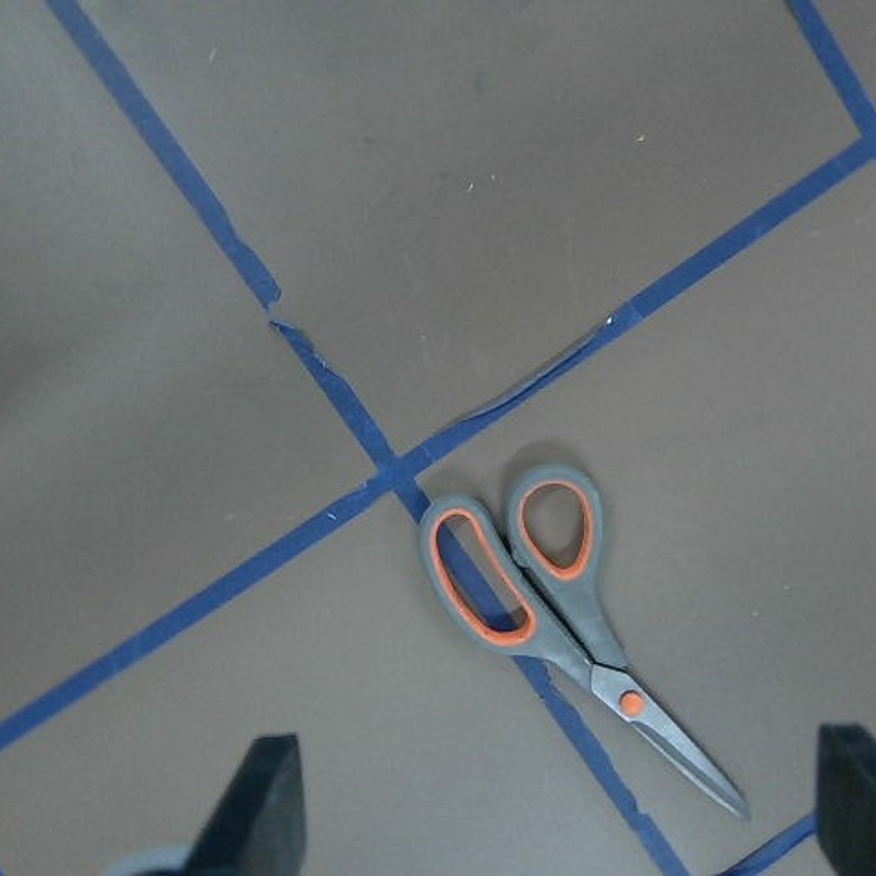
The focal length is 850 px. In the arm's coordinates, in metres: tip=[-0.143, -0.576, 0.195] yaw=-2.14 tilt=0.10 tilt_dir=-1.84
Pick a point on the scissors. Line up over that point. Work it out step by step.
Scissors: at (563, 628)
Where the gripper would land: (480, 548)
Gap right in the picture ≈ 0.033 m
Gap up in the picture ≈ -0.035 m
Picture right, in the arm's axes = (cos(yaw), sin(yaw)) = (cos(-2.14), sin(-2.14)) = (-0.539, -0.842)
Picture up, in the arm's axes = (-sin(yaw), cos(yaw)) = (0.842, -0.539)
Move = gap right × picture right + gap up × picture up = 0.033 × (-0.539, -0.842) + (-0.035) × (0.842, -0.539) = (-0.047, -0.009) m
Target = tip + move = (-0.143, -0.576) + (-0.047, -0.009) = (-0.190, -0.585) m
Length of the move = √((-0.047)² + (-0.009)²) = 0.048 m
Lined up already (within 0.02 m)? 0.048 ≥ 0.02, so no
